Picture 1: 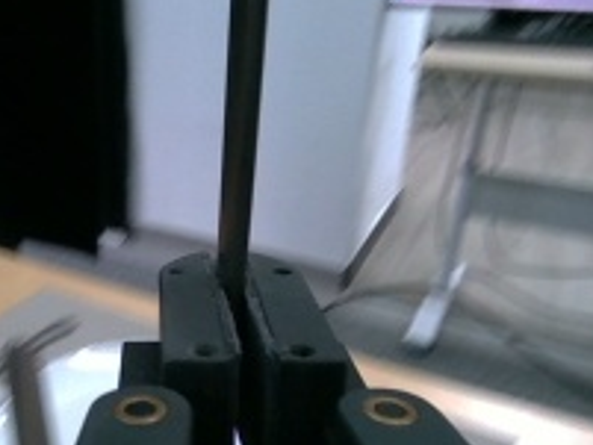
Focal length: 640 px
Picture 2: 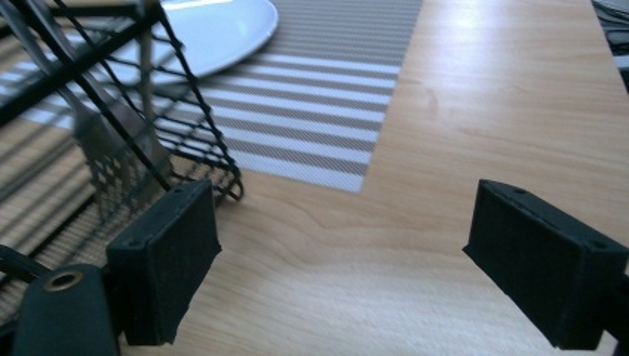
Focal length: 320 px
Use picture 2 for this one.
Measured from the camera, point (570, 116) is 0.24 metres away.
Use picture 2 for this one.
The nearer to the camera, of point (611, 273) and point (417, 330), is point (611, 273).
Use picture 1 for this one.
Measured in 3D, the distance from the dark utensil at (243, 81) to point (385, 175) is 2.22 metres.
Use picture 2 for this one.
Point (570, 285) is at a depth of 0.06 metres.
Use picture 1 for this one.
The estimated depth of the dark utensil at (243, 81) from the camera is 0.09 metres.
